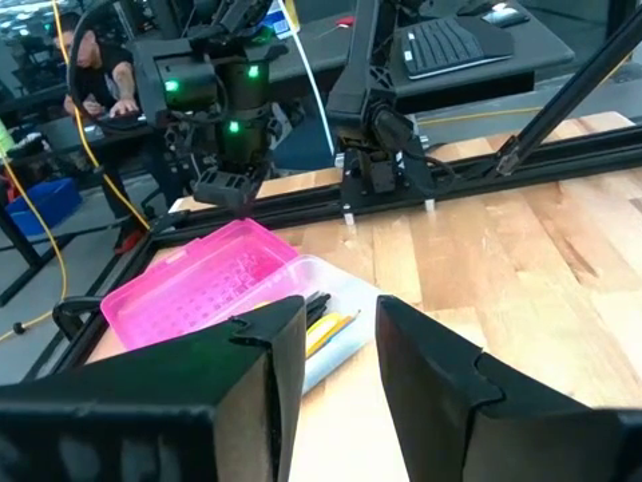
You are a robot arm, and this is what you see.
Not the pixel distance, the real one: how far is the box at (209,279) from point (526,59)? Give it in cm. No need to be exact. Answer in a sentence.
The estimated distance from point (526,59) to the box at (209,279) is 67 cm.
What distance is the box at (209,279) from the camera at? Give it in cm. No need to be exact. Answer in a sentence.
The estimated depth of the box at (209,279) from the camera is 55 cm.
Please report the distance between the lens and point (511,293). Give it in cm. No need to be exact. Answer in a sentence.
Point (511,293) lies at roughly 42 cm from the camera.
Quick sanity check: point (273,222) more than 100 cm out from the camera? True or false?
false
